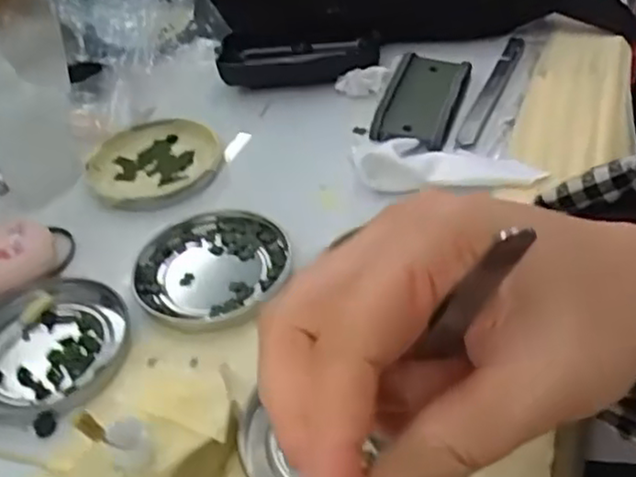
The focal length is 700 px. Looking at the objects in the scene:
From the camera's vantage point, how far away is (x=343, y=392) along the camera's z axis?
6.21 inches

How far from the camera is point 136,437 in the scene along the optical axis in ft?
0.801

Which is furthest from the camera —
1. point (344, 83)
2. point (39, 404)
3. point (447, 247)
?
point (344, 83)

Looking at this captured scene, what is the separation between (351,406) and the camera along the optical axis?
0.514 ft

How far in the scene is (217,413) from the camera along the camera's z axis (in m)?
0.259

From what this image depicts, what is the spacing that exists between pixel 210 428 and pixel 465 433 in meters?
0.116

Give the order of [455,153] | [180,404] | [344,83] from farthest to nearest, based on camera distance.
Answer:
[344,83] > [455,153] > [180,404]

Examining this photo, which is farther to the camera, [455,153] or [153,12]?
[153,12]

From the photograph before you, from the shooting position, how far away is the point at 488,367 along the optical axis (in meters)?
0.173

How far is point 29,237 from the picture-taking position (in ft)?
1.196

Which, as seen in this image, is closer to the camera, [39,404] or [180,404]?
[180,404]

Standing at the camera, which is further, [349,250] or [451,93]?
[451,93]

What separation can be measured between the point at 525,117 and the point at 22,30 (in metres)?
0.392

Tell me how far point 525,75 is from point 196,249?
0.812ft

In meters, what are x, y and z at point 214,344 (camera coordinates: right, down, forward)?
(-0.048, 0.049, 0.325)

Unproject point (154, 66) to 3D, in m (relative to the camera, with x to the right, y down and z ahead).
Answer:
(-0.118, -0.124, 0.513)

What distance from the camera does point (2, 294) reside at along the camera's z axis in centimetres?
35.6

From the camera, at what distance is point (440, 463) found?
16.5cm

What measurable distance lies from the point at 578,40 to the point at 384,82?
0.486 ft

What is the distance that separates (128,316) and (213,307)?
41 mm

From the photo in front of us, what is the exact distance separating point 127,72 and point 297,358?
1.205ft

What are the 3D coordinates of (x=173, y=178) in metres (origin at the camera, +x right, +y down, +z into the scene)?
(-0.086, -0.036, 0.427)

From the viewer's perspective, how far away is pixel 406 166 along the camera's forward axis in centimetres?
38.0
